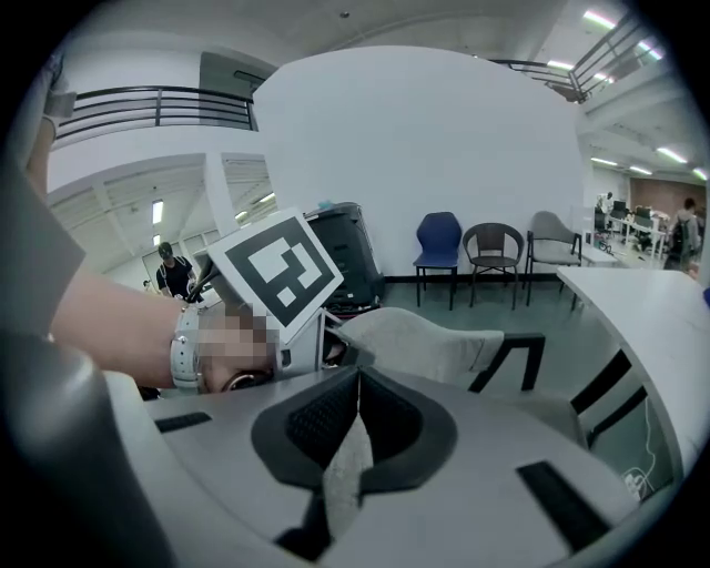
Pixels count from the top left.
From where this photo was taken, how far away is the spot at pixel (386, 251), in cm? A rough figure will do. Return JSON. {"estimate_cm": 203}
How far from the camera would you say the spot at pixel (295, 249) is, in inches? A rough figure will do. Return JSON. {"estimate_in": 4}
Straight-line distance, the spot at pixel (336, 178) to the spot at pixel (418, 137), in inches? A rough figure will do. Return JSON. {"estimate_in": 41}
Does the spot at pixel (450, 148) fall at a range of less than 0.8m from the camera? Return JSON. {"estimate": false}
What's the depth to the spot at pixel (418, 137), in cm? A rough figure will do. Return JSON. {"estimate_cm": 132}
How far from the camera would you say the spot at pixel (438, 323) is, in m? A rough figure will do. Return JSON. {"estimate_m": 1.30}
